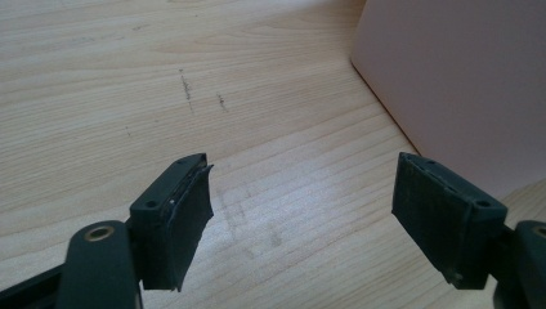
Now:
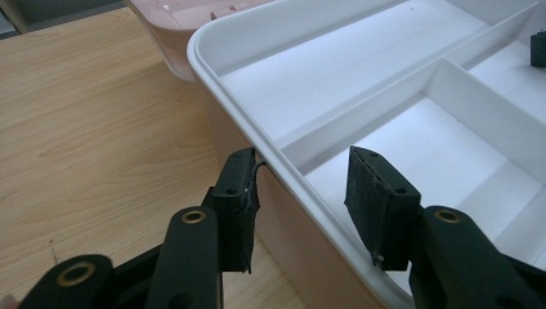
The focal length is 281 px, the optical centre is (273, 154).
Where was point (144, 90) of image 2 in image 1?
out of view
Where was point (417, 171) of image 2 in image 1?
out of view
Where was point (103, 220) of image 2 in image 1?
[228, 64]
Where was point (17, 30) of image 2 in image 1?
out of view
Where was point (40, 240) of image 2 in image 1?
[171, 67]
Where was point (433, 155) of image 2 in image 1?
out of view
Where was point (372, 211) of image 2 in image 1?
on the gripper
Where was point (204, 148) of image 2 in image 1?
[325, 25]
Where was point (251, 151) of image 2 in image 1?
on the gripper
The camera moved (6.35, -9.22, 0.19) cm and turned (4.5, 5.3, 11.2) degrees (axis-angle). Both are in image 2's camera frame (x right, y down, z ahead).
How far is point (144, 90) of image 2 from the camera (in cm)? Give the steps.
Same point in image 1: out of view, so can't triangulate
Depth by eye: about 28.4 cm
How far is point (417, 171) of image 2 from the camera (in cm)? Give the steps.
Same point in image 1: out of view, so can't triangulate
Depth by eye: about 14.0 cm
